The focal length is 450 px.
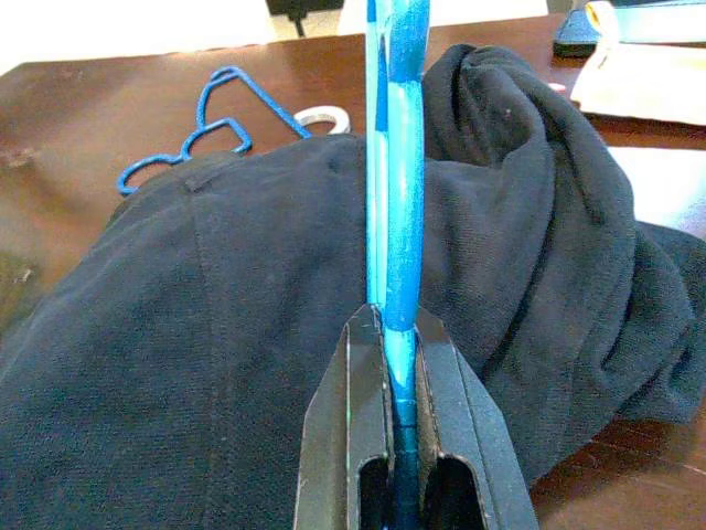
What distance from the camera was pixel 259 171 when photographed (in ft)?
0.58

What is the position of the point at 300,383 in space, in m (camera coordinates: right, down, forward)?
(-0.015, 0.037, 0.129)

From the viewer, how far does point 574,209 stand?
17.8 centimetres

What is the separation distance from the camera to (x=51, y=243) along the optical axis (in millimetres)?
385

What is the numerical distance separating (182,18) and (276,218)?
0.76m

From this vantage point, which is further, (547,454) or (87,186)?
(87,186)

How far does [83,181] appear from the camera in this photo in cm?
45.3

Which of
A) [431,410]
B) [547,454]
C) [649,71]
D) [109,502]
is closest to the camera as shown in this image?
[431,410]

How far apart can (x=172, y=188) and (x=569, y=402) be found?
17.2cm

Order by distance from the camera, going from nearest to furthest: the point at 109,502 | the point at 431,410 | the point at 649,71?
the point at 431,410 < the point at 109,502 < the point at 649,71

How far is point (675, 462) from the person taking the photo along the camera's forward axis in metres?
0.18

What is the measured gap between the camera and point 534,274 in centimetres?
16.8

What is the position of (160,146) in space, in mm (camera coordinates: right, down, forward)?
(-201, -114, 465)

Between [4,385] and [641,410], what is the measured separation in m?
0.21

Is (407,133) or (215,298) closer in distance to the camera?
(407,133)

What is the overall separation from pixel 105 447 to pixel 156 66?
26.27 inches

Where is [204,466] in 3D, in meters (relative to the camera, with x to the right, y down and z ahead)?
(-0.038, 0.055, 0.114)

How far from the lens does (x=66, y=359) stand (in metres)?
0.13

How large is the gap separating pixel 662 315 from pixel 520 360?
5.4 centimetres

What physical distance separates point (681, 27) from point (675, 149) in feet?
0.62

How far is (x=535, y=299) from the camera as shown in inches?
6.40

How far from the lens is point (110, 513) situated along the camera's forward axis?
11.2cm
